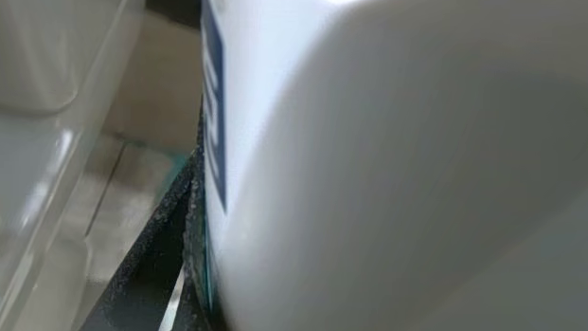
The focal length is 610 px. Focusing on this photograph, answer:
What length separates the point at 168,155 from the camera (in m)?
0.856

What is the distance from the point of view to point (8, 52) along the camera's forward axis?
0.266 m

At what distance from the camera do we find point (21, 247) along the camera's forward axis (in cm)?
29.3

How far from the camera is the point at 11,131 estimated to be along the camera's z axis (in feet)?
1.023

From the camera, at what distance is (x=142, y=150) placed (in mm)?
850

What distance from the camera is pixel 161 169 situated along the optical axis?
849mm

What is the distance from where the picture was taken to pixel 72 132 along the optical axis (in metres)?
0.334
